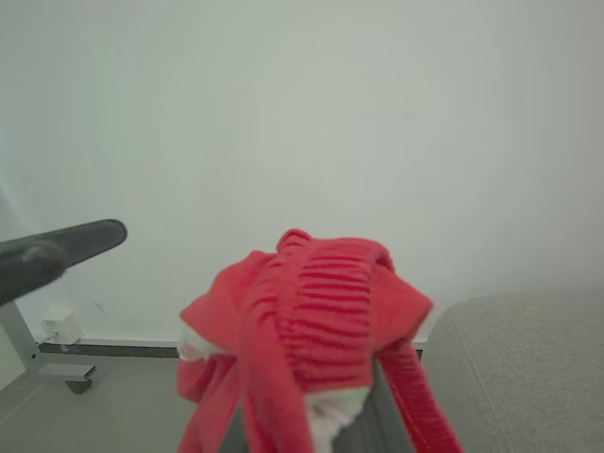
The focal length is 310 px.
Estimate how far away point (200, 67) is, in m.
0.606
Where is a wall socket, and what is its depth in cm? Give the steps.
Pixel: (63, 326)
Opposite edges: (59, 307), (65, 344)
Size in pixels = √((65 - 59)² + (344 - 307)²) = 37 px
True size ≈ 11.5 cm
Depth = focal length × true size / size in pixels = 310 × 11.5 / 37 = 96.4 cm
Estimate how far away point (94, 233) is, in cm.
11.6
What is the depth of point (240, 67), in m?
0.596
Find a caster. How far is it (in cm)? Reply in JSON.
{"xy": [66, 371], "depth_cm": 79.5}
